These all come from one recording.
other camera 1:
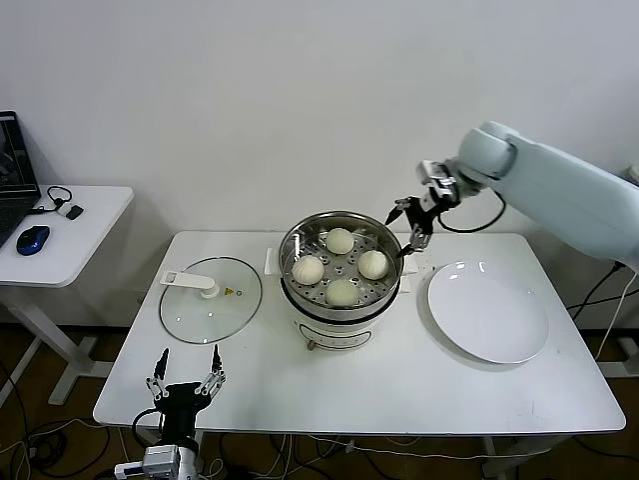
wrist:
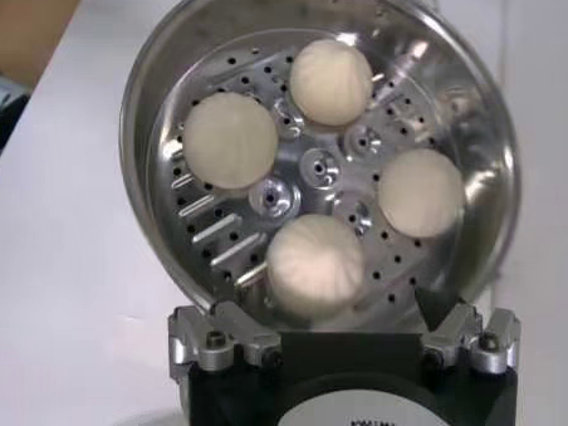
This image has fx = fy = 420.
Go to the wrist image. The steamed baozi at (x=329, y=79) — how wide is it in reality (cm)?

about 7.0 cm

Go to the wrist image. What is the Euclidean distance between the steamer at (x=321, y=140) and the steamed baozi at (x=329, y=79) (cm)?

about 5.3 cm

